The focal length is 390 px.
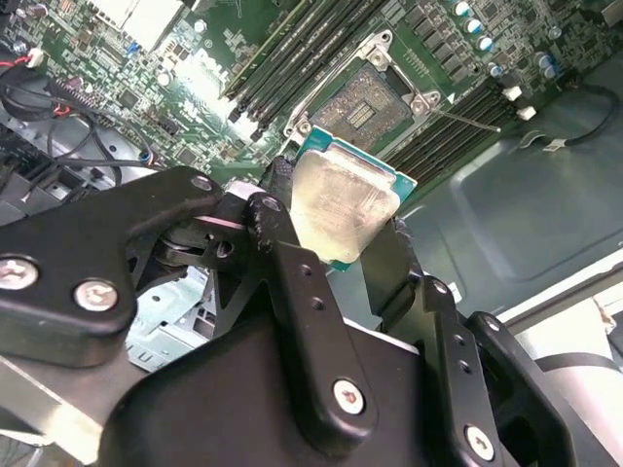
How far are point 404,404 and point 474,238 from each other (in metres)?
0.21

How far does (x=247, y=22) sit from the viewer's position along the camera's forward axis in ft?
0.83

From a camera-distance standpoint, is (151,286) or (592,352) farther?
(592,352)

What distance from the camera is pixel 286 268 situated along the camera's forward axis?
85 millimetres

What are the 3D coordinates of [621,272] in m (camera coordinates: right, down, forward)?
(0.147, 0.019, 0.180)

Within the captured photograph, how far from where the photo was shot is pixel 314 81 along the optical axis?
0.899ft

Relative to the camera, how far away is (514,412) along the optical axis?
0.09 meters

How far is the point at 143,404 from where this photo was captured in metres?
0.05

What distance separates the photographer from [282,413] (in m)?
0.06

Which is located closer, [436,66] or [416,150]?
[436,66]

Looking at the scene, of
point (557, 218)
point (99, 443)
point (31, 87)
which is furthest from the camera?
point (31, 87)

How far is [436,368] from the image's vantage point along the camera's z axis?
83 millimetres

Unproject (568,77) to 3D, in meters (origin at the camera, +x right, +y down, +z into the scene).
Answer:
(0.183, -0.109, 0.270)

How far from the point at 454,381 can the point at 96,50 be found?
11.89 inches

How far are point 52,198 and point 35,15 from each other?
0.12 metres

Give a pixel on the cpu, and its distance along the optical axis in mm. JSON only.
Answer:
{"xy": [341, 210], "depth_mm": 147}

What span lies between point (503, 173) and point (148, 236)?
26.8 cm

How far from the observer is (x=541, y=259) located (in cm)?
21.4
